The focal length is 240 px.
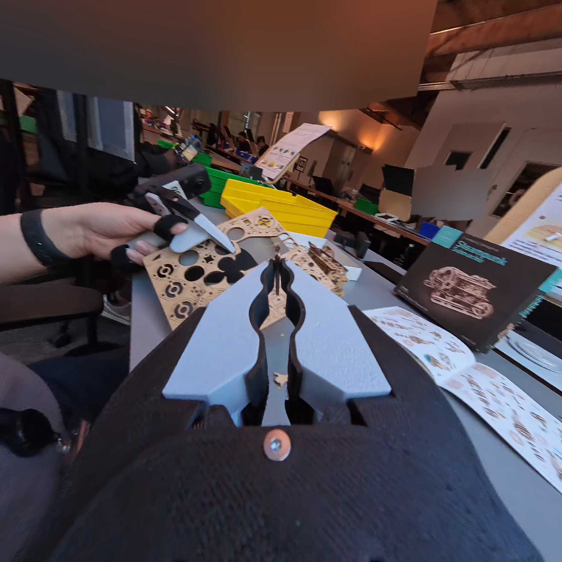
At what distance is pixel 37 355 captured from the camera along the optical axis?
92.3cm

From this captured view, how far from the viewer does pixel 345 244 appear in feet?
2.738

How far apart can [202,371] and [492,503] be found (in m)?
0.071

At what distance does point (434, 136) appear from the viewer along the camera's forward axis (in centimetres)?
456.0

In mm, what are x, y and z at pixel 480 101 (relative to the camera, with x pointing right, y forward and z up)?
(3318, 3917, 2988)

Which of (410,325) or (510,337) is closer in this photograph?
(410,325)

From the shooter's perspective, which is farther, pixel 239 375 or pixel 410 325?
pixel 410 325

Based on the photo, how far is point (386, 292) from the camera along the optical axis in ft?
1.810

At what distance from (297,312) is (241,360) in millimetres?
34

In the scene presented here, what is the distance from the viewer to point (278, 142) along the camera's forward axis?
1.438m

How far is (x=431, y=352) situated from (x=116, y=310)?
125.3 centimetres

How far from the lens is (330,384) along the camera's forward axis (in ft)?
0.217

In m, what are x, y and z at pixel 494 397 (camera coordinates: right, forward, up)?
(0.281, 0.310, -0.154)

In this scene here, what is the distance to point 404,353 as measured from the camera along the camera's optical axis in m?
0.075

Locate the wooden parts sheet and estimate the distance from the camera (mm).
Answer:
(188,291), 266 mm

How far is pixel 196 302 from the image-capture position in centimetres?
25.8

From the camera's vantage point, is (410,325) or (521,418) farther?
(410,325)

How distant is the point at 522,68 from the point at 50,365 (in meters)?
5.979
